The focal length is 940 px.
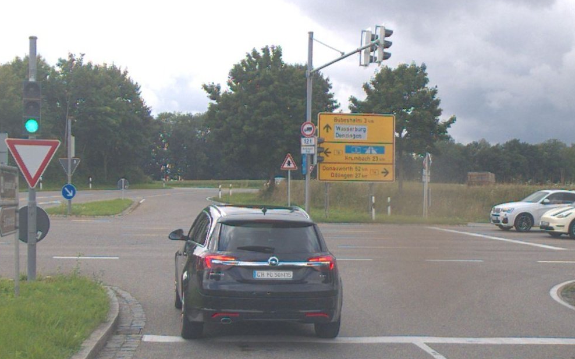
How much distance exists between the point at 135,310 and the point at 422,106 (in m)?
45.2

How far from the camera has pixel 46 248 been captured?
919 inches

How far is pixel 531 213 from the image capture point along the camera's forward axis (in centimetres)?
3697

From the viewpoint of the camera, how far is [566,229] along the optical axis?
32998 mm

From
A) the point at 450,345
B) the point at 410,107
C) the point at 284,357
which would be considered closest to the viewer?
the point at 284,357

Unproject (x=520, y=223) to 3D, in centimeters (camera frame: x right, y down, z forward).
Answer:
(918, 165, 3678)

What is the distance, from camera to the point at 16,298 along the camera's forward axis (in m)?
12.7

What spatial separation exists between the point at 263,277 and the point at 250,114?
59.9 metres

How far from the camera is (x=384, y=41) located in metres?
31.6

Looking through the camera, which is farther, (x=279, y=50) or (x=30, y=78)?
(x=30, y=78)

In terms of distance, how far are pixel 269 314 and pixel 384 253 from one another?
48.6ft

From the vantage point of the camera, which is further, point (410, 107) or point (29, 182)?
point (410, 107)

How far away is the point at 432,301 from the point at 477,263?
769 cm

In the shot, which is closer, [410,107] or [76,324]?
[76,324]

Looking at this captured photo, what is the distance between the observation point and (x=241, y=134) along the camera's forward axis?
225 ft

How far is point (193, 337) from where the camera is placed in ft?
34.6

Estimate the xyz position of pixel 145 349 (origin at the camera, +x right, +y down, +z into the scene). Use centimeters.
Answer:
(-148, 169, 975)

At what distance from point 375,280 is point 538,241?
1393cm

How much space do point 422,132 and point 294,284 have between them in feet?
156

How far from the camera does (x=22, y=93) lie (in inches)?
3092

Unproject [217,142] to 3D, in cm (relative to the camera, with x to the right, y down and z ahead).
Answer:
(-539, -269, 7238)

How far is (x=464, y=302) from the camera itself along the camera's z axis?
48.2 feet

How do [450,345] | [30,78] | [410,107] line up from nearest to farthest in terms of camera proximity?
[450,345], [410,107], [30,78]
